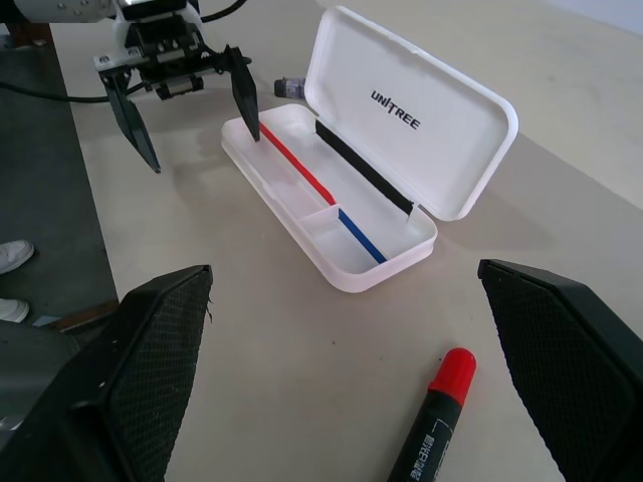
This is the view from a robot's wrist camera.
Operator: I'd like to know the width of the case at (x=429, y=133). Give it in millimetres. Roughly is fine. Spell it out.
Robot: one hundred fifty-three millimetres
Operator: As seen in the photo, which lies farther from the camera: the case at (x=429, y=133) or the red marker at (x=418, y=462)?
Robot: the case
